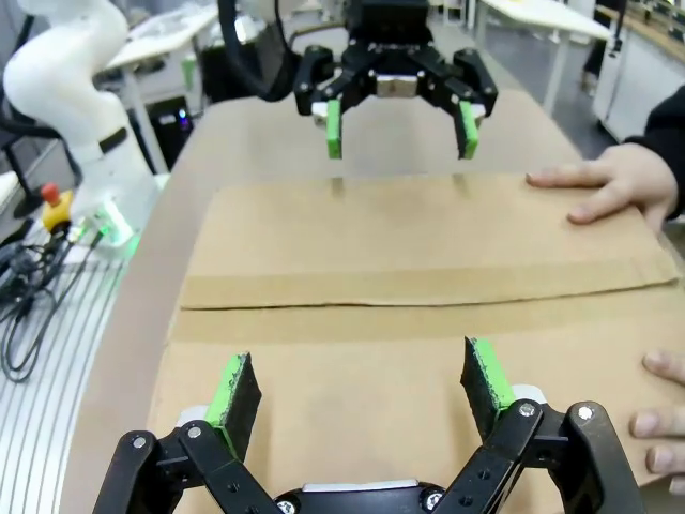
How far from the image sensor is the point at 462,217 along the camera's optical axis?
0.26m

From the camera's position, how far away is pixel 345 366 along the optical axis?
0.620 ft

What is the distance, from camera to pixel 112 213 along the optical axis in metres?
0.56

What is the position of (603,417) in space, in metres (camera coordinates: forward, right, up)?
(0.080, 0.067, -0.039)

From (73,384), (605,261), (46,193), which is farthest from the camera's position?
(46,193)

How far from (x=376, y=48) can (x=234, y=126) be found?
348 mm

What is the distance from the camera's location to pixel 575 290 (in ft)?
0.69

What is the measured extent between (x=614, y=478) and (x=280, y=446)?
0.14 metres

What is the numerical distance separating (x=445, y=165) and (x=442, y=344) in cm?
34.1

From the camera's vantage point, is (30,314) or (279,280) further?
(30,314)

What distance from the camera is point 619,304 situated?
201 mm

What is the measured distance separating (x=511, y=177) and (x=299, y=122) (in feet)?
1.22

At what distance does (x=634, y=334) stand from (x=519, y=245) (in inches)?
3.77

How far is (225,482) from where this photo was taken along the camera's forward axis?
0.249ft

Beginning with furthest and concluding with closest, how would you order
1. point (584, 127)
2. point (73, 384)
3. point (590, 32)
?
point (584, 127), point (590, 32), point (73, 384)

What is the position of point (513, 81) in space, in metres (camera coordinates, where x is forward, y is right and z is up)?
(2.482, 1.251, 1.344)

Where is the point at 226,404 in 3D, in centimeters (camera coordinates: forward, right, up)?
(11.1, -3.6, -4.3)

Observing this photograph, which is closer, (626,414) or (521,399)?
(521,399)

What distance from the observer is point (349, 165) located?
48.6 cm

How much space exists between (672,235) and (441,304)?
190.3 centimetres

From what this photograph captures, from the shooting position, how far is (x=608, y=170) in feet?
0.87

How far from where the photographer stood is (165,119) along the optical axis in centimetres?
150.3

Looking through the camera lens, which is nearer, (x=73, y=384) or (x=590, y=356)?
(x=590, y=356)
